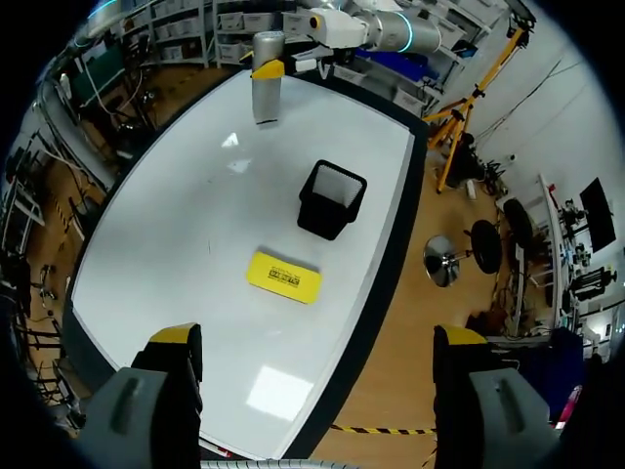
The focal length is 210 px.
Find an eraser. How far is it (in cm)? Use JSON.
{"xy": [282, 275], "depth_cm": 29.7}
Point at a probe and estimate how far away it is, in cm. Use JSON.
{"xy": [266, 101], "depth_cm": 29.5}
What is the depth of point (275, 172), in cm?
37.8
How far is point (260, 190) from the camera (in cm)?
36.1
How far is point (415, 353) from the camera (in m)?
1.082
